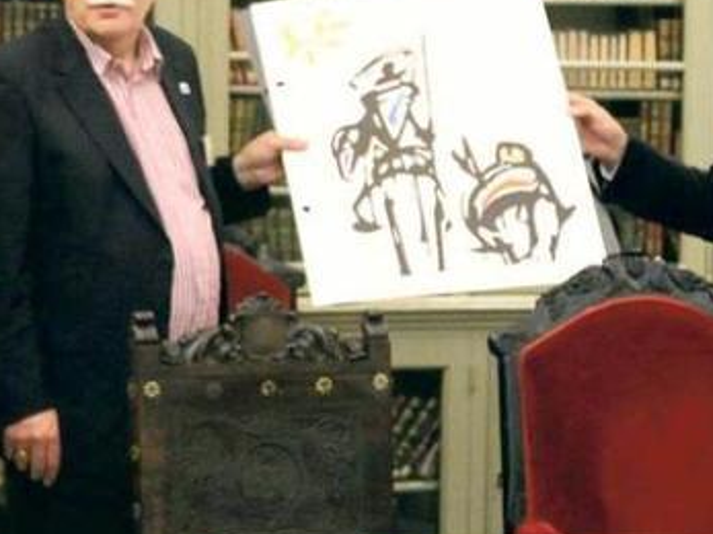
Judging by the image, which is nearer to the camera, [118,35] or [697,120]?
[118,35]

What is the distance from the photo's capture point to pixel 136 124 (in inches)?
165

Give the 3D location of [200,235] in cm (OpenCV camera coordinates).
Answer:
(-28, -6, 420)

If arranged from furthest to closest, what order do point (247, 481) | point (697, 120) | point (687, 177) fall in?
1. point (697, 120)
2. point (687, 177)
3. point (247, 481)

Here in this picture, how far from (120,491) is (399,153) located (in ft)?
2.69

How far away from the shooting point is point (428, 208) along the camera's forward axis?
174 inches

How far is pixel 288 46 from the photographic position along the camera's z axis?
14.4ft

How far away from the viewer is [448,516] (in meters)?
5.63

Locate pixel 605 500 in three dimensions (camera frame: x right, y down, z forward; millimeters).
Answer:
(394, 371, 3841)

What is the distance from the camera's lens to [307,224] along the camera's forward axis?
14.2ft

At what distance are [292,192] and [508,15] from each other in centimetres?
54

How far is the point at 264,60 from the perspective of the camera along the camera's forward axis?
172 inches

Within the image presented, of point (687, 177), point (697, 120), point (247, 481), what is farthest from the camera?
point (697, 120)

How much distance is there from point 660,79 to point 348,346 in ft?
7.44

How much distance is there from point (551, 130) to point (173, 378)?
1053 millimetres

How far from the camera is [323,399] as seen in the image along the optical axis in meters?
3.84

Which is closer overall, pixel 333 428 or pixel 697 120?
pixel 333 428

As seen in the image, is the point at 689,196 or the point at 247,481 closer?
the point at 247,481

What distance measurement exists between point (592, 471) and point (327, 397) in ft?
1.43

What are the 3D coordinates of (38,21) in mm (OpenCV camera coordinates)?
(-731, -565, 5433)

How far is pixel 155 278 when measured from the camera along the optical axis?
4.12 meters

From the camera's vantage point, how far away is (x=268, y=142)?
4340mm

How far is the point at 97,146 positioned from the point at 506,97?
812mm
